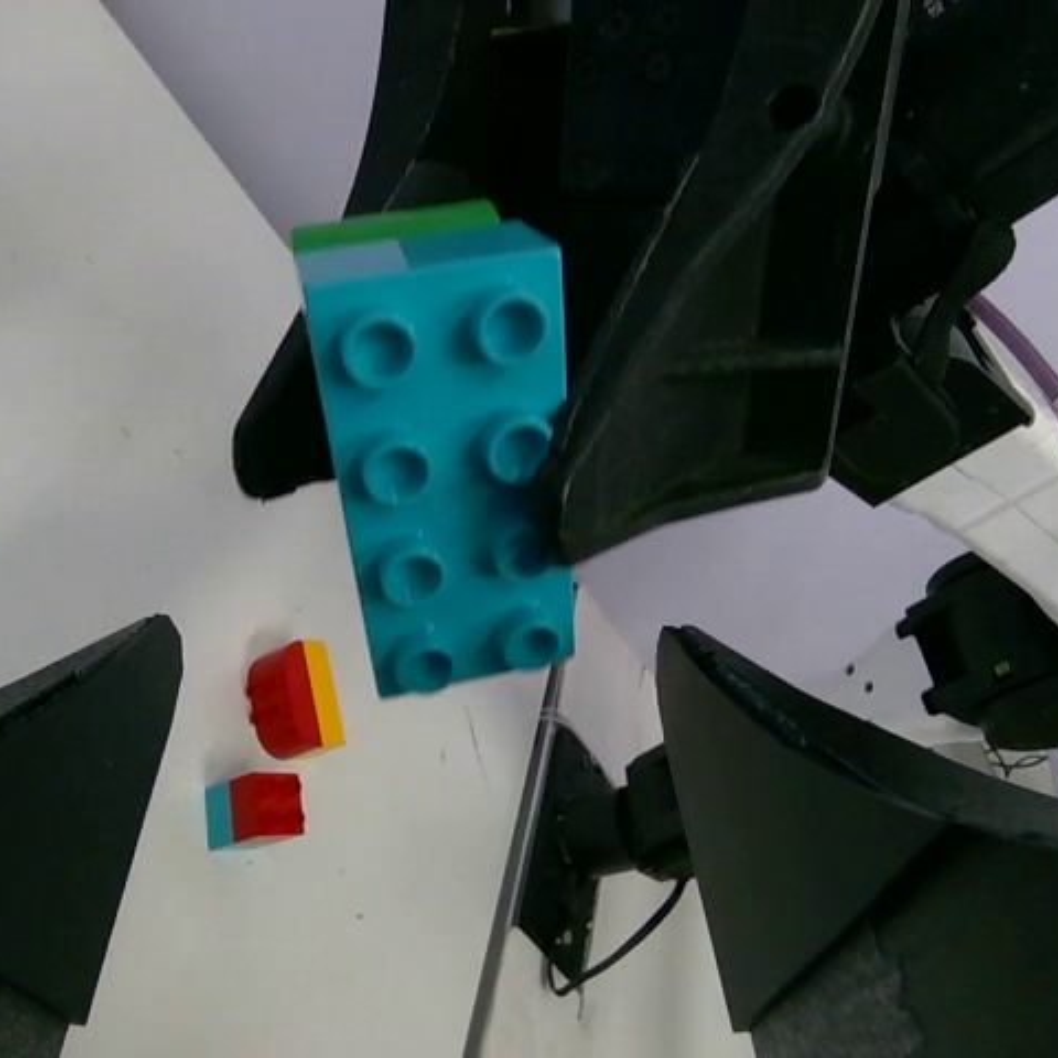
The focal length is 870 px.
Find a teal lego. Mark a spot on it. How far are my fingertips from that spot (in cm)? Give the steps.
Where the fingertips would meet: at (414, 637), depth ≈ 14.9 cm
Teal lego: at (435, 329), depth ≈ 10.2 cm
Forward = object depth − fingertip depth = 10.2 − 14.9 = -4.7 cm
Right of the fingertips ≈ 0.4 cm
Down from the fingertips ≈ -4.2 cm
Straight-line distance = √(forward² + right² + down²) = √((-4.7)² + 0.4² + (-4.2)²) = 6.3 cm
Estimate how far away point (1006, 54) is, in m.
0.193
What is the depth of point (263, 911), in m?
0.446
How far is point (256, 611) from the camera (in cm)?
52.7
